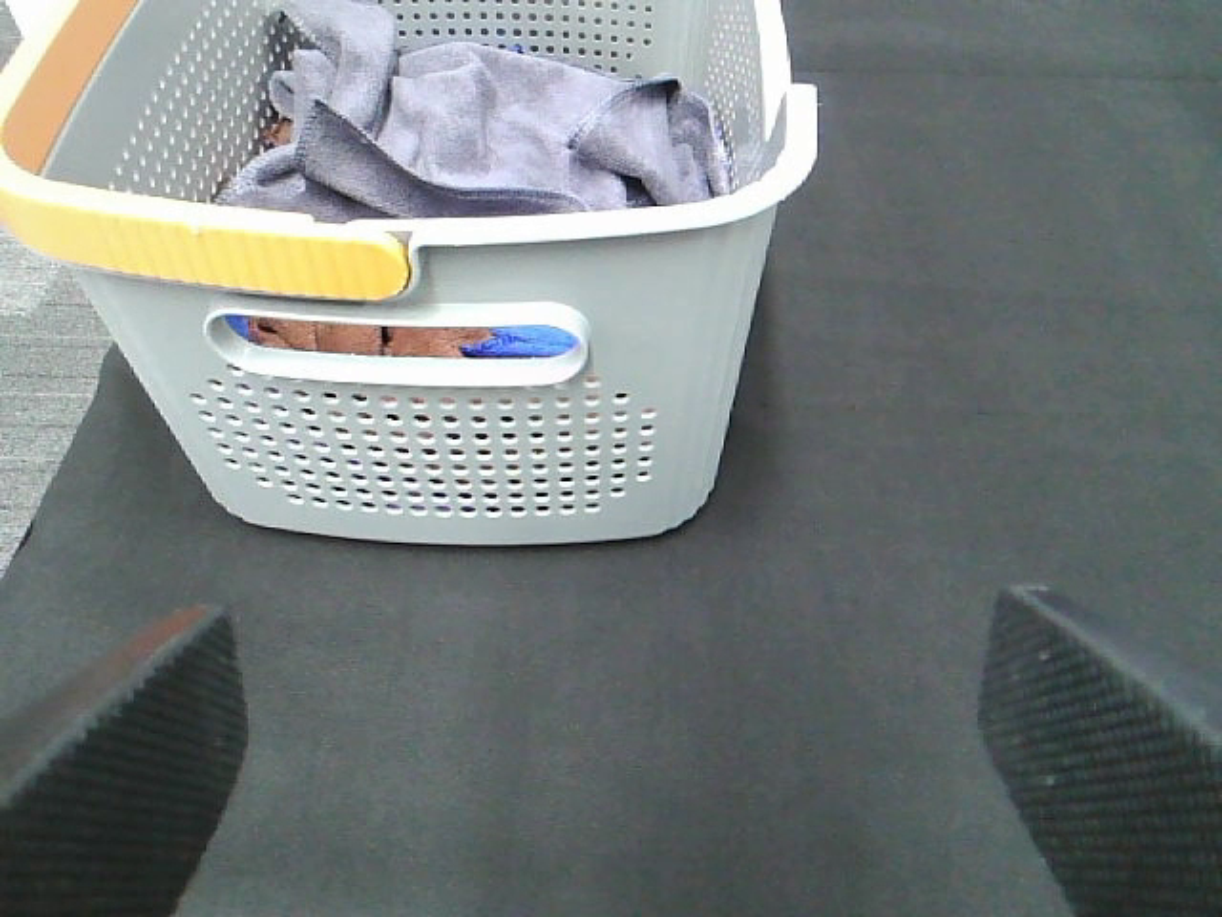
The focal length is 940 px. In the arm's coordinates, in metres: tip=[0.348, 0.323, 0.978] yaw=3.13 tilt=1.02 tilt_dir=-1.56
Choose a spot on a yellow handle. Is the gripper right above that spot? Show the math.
Yellow handle: pixel (212, 237)
Spot straight below the gripper: below the image
Gap right in the image: about -0.111 m
Gap up in the image: about 0.152 m
Image right, in the arm's axes = (cos(yaw), sin(yaw)) = (cos(3.13), sin(3.13)) = (-1.000, 0.012)
Image up, in the arm's axes = (-sin(yaw), cos(yaw)) = (-0.012, -1.000)
Move = gap right * image right + gap up * image up = -0.111 * (-1.000, 0.012) + 0.152 * (-0.012, -1.000) = (0.109, -0.153) m
Goal = tip + move = (0.348, 0.323) + (0.109, -0.153) = (0.457, 0.170) m
Distance to move = sqrt(0.109^2 + (-0.153)^2) = 0.188 m
Lined up (within 0.02 m)? 0.188 >= 0.02, so no
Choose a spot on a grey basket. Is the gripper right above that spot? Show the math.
Grey basket: pixel (480, 440)
Spot straight below the gripper: below the image
Gap right in the image: about -0.049 m
Gap up in the image: about 0.155 m
Image right, in the arm's axes = (cos(yaw), sin(yaw)) = (cos(3.13), sin(3.13)) = (-1.000, 0.012)
Image up, in the arm's axes = (-sin(yaw), cos(yaw)) = (-0.012, -1.000)
Move = gap right * image right + gap up * image up = -0.049 * (-1.000, 0.012) + 0.155 * (-0.012, -1.000) = (0.047, -0.156) m
Goal = tip + move = (0.348, 0.323) + (0.047, -0.156) = (0.395, 0.167) m
Distance to move = sqrt(0.047^2 + (-0.156)^2) = 0.163 m
Lined up (within 0.02 m)? 0.163 >= 0.02, so no
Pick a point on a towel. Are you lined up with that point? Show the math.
Towel: pixel (480, 134)
Spot straight below the gripper: below the image
Gap right in the image: about -0.069 m
Gap up in the image: about 0.369 m
Image right, in the arm's axes = (cos(yaw), sin(yaw)) = (cos(3.13), sin(3.13)) = (-1.000, 0.012)
Image up, in the arm's axes = (-sin(yaw), cos(yaw)) = (-0.012, -1.000)
Move = gap right * image right + gap up * image up = -0.069 * (-1.000, 0.012) + 0.369 * (-0.012, -1.000) = (0.065, -0.370) m
Goal = tip + move = (0.348, 0.323) + (0.065, -0.370) = (0.413, -0.047) m
Distance to move = sqrt(0.065^2 + (-0.370)^2) = 0.376 m
Lined up (within 0.02 m)? 0.376 >= 0.02, so no
